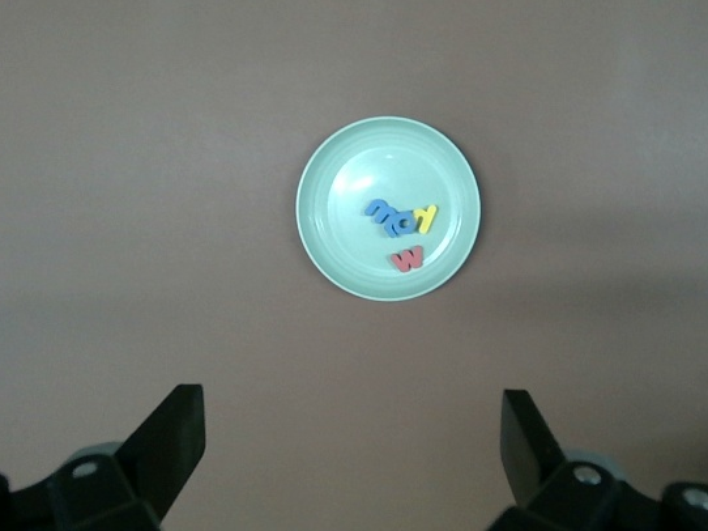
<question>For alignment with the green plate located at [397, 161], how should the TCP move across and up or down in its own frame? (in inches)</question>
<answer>0.9 inches to the right, 3.7 inches up</answer>
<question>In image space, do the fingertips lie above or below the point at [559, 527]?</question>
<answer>above</answer>
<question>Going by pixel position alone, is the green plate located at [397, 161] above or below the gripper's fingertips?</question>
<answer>above</answer>
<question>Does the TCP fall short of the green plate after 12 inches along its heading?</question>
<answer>yes</answer>
